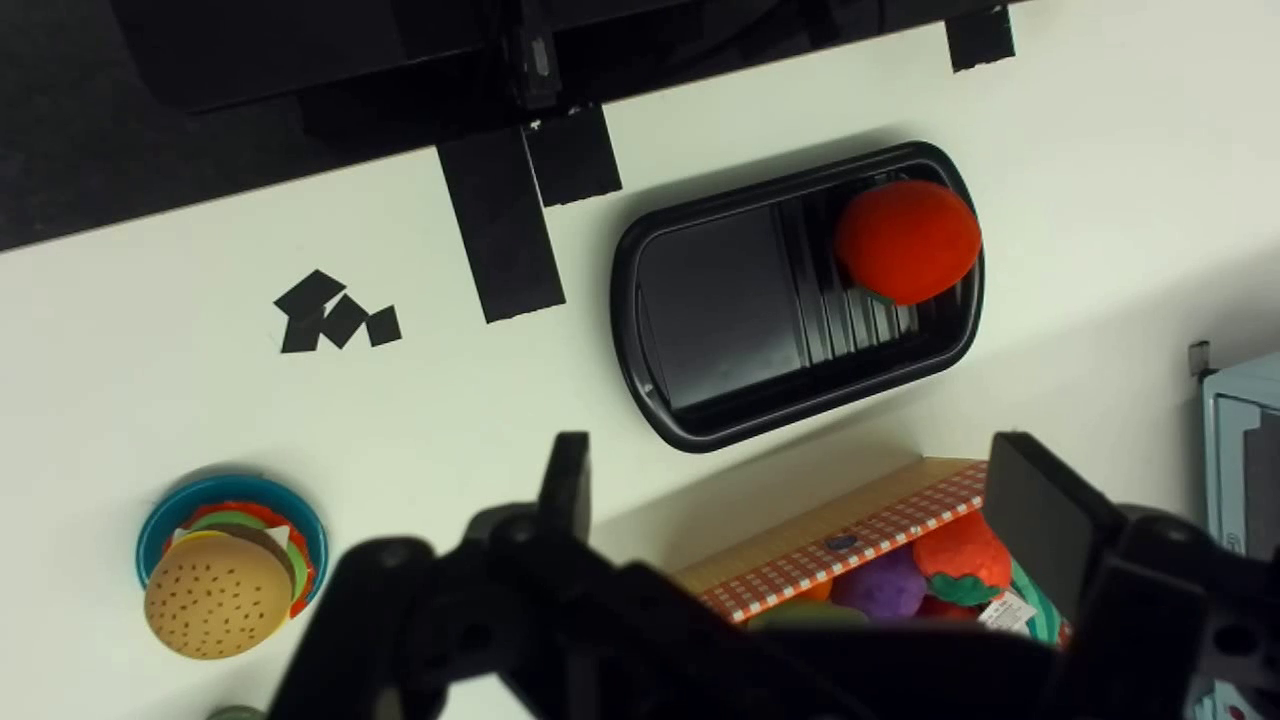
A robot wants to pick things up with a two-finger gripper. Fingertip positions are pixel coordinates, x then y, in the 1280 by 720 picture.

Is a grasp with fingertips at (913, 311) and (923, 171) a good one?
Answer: Yes

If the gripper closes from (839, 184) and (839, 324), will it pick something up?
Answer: No

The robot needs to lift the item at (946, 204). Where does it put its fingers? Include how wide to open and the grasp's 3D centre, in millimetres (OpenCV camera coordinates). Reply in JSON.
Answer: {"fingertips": [[893, 315], [913, 168]], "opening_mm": 90, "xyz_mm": [162, -73, 456]}

